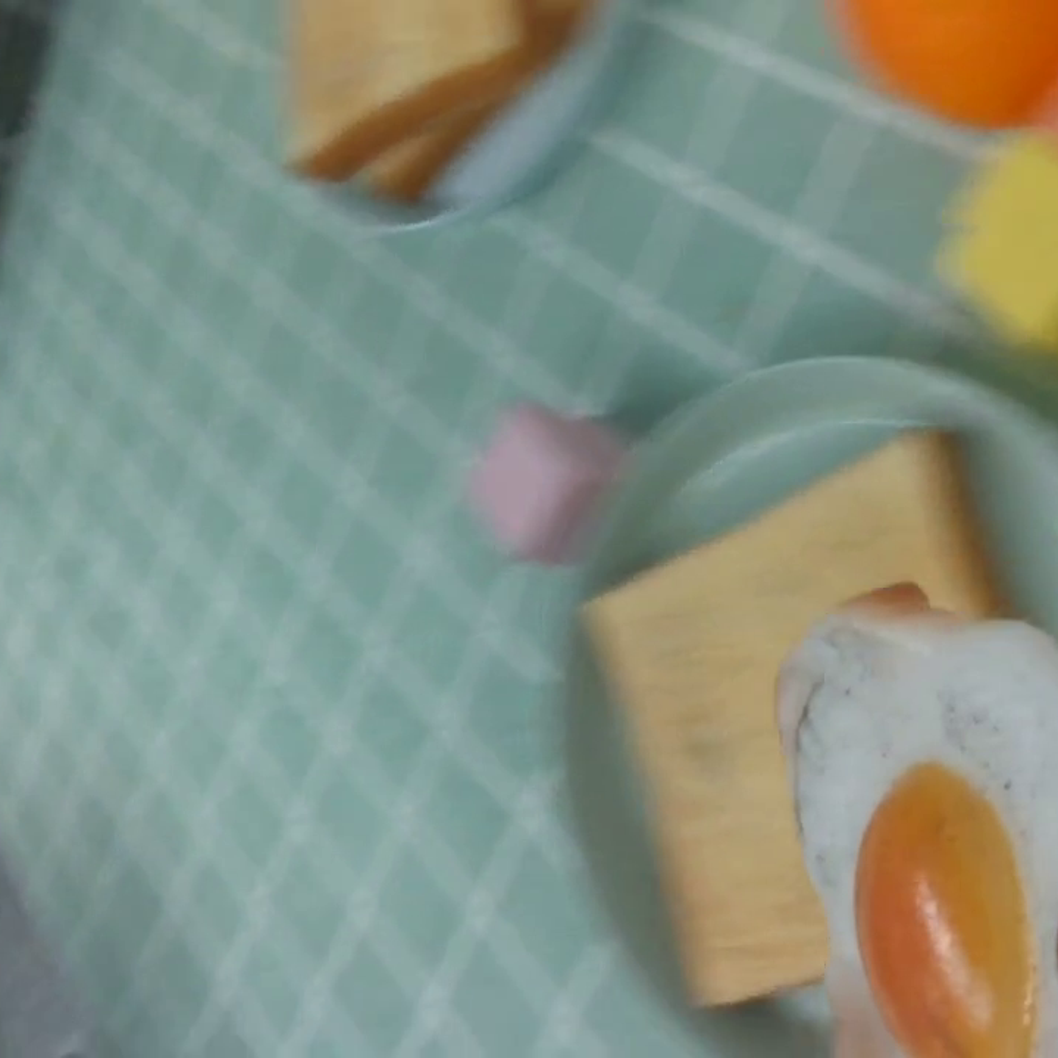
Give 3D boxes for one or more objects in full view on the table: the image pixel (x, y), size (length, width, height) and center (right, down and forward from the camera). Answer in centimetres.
- pink block: [541, 479]; [3.9, 3.2, 3.6]; [1.2, -1.3, 39.9] cm

